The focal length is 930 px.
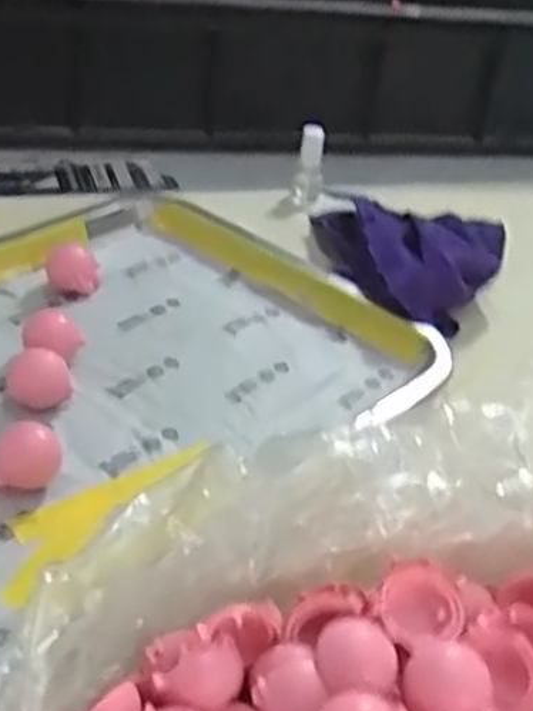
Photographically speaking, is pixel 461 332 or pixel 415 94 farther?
pixel 415 94

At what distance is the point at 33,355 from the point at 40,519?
91 millimetres

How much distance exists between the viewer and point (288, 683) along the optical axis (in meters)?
0.308

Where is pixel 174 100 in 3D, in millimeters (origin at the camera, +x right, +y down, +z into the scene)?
(-70, -193, 700)

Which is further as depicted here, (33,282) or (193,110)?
(193,110)

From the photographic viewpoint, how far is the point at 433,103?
0.776 meters

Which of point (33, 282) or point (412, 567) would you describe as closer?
point (412, 567)

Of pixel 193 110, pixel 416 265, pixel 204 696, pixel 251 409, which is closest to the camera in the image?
pixel 204 696

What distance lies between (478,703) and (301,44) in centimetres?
53.1

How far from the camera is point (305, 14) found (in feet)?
2.230

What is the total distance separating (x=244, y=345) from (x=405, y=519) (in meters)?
0.197

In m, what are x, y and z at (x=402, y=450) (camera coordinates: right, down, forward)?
(0.054, 0.038, 0.366)

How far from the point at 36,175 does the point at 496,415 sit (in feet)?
1.382

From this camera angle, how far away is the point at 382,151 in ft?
2.620

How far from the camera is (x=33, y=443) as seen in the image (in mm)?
406

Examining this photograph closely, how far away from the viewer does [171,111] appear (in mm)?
710

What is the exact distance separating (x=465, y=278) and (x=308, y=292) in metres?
0.096

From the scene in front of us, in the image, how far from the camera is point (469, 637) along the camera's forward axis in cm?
31.8

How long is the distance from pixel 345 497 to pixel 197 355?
0.595 feet

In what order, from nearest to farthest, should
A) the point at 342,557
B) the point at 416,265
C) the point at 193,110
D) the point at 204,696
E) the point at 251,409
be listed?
the point at 204,696 < the point at 342,557 < the point at 251,409 < the point at 416,265 < the point at 193,110

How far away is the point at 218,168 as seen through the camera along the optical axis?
0.736 meters

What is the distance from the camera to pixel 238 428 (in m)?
0.469

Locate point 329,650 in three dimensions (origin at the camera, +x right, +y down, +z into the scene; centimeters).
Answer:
(2.1, 9.9, 31.4)
